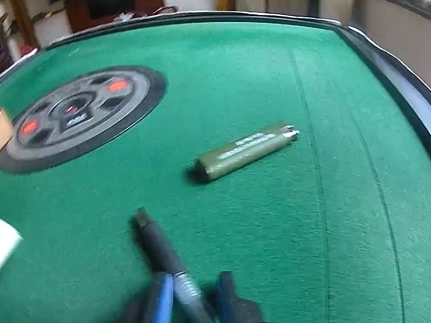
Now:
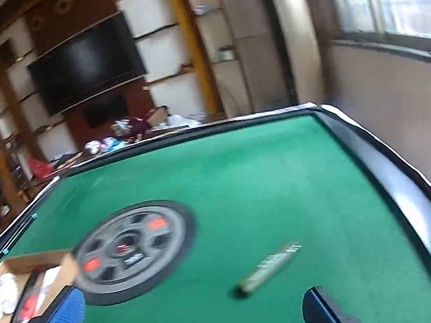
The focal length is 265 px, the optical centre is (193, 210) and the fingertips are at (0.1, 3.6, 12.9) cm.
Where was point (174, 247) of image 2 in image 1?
[126, 109]
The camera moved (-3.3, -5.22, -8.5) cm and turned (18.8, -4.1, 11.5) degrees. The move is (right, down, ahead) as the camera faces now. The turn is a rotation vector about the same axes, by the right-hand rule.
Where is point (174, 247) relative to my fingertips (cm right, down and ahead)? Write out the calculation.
In image 1: (126, 109)
Lens distortion: too large to triangulate
Estimated depth ≈ 35.7 cm
Right of the camera = (x - centre x) × depth / focal length = (174 - 193) × 35.7 / 265 = -2.6 cm
Down from the camera = (y - centre y) × depth / focal length = (247 - 210) × 35.7 / 265 = 5.0 cm
From the fingertips = (right, down, depth) - fingertips = (-2.6, 5.0, 35.7) - (0.1, 3.6, 12.9) = (-2.7, 1.4, 22.8) cm
Between the fingers? no
